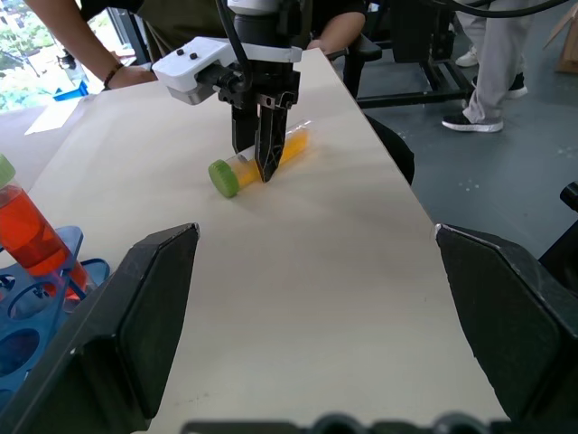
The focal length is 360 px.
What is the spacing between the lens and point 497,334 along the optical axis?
74 mm

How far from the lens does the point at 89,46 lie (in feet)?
2.51

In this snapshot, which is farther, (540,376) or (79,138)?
(79,138)

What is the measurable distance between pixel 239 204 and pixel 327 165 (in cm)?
9.8

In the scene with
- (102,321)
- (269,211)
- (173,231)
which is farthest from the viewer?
(269,211)

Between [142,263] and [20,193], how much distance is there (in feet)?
0.64

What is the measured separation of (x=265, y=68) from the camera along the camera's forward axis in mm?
278

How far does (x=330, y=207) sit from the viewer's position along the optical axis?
0.32 metres

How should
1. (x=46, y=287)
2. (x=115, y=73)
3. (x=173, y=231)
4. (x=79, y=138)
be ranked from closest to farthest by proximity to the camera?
(x=173, y=231) < (x=46, y=287) < (x=79, y=138) < (x=115, y=73)

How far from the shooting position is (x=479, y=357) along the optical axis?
0.267ft

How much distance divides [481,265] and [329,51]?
897 mm

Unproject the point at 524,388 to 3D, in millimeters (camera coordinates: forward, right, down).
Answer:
(66, 45, 32)

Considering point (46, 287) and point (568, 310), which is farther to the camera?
point (46, 287)

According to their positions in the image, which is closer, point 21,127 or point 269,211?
point 269,211

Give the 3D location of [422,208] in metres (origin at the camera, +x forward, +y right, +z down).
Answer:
(0.295, 0.110, -0.008)

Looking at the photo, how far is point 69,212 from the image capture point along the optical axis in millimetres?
395

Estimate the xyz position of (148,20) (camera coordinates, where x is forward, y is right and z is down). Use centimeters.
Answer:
(81.6, -32.5, -46.0)

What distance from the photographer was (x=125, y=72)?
0.78 m

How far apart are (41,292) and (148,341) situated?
8.58 inches

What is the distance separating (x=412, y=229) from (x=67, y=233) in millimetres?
257

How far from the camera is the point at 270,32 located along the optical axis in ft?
0.86

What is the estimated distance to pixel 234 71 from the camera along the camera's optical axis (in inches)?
10.79

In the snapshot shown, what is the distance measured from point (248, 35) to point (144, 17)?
71.3 cm
